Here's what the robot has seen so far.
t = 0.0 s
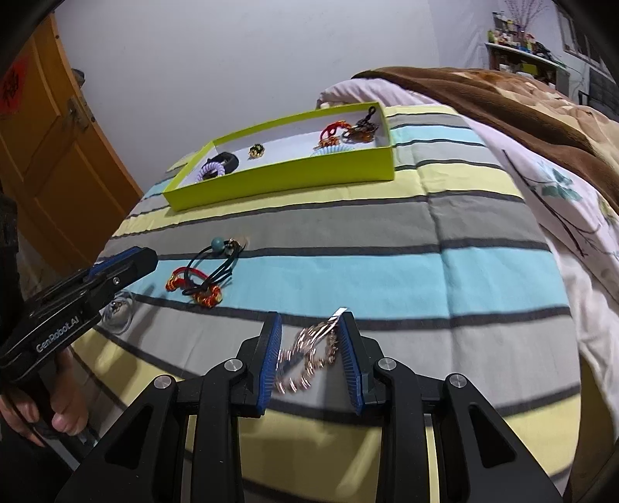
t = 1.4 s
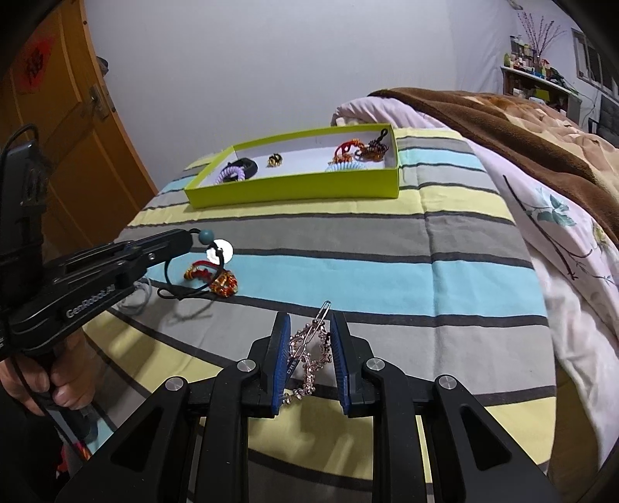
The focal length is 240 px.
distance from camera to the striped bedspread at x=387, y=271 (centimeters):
17
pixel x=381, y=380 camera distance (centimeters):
7
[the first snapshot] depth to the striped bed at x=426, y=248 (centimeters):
14
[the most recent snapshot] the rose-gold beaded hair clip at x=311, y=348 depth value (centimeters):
13
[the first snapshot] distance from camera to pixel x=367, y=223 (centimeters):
17
